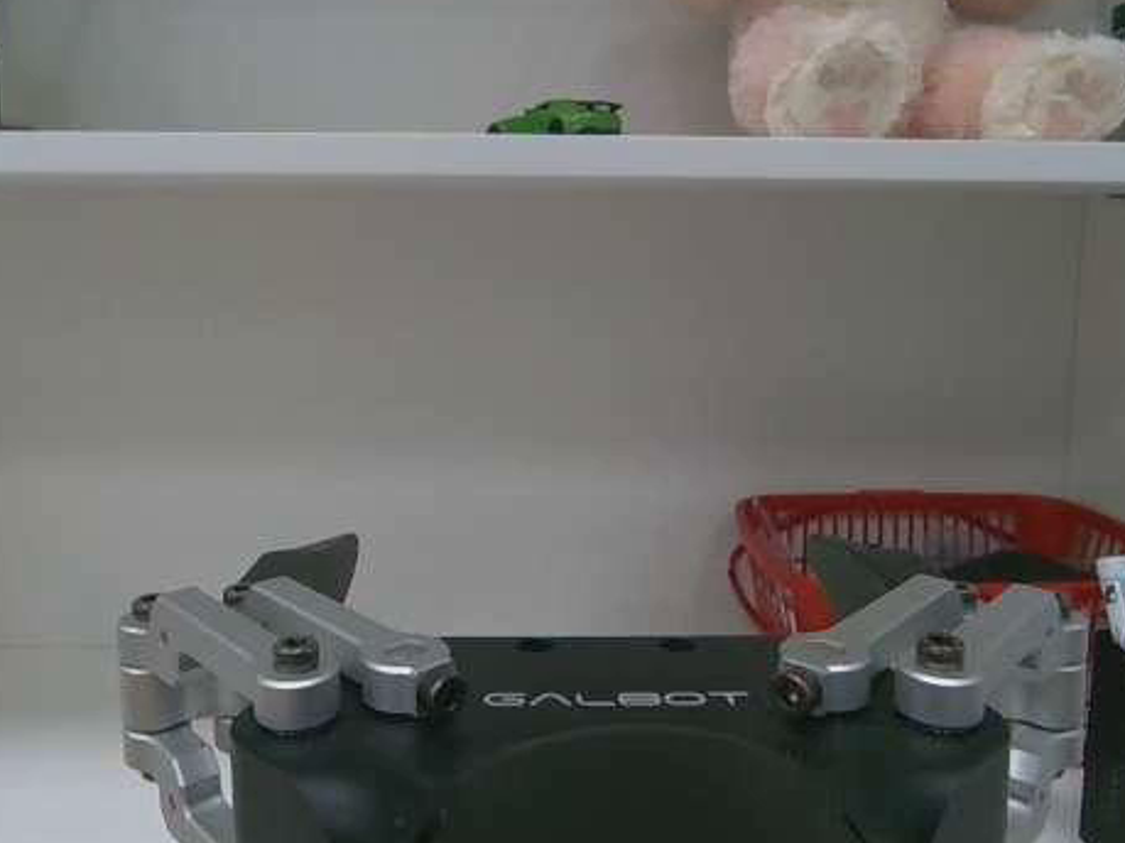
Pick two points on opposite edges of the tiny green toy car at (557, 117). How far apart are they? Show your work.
Actual size ≈ 5.6 cm
Opposite edges: (516, 116), (621, 119)
Apparent size = √((621 - 516)² + (119 - 116)²) = 105 px
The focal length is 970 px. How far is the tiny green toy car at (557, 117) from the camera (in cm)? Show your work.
Depth = focal length · actual size / apparent size = 970 · 5.6 / 105 = 51.7 cm
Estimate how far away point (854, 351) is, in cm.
68.6
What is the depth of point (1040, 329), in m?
0.689
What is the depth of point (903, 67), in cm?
45.6
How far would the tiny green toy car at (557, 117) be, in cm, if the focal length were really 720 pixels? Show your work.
Depth = focal length · actual size / apparent size = 720 · 5.6 / 105 = 38.4 cm
